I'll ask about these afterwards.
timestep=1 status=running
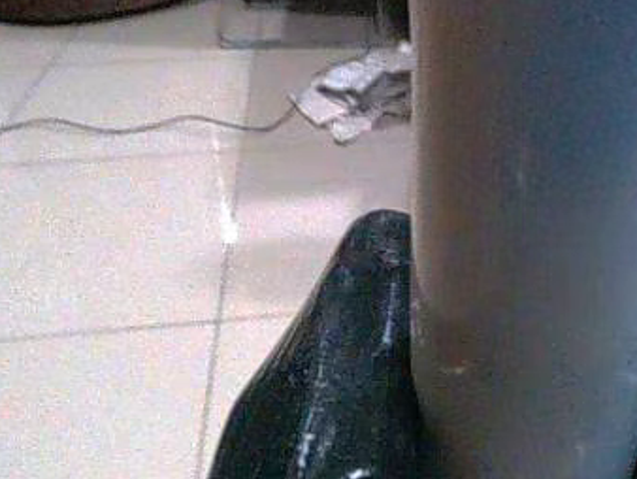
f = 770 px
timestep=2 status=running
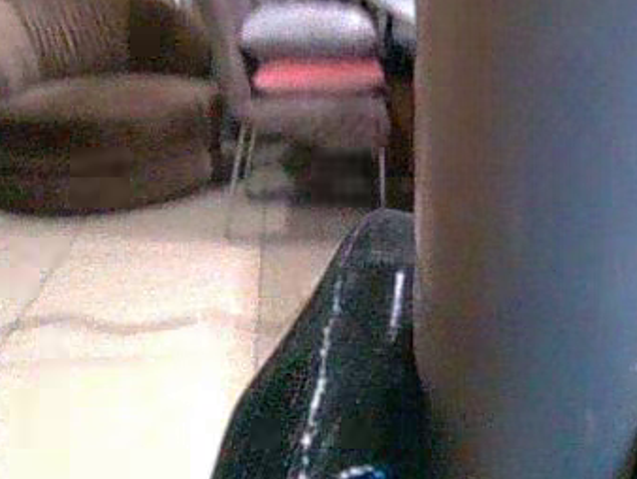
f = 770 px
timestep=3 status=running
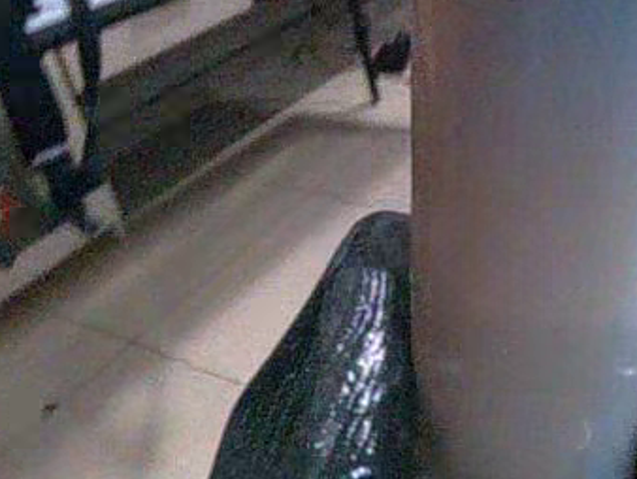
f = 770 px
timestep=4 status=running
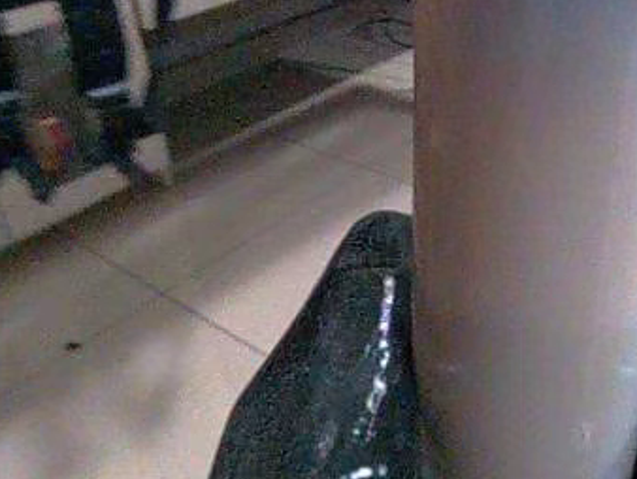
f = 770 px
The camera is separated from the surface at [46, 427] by 106.6 cm.
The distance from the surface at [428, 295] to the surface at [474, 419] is 1.1 cm.
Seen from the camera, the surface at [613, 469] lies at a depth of 6.3 cm.
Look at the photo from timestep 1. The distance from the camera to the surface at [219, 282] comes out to 118.1 cm.
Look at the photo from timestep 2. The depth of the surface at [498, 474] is 6.1 cm.
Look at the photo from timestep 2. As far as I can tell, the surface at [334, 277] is 7.4 cm from the camera.
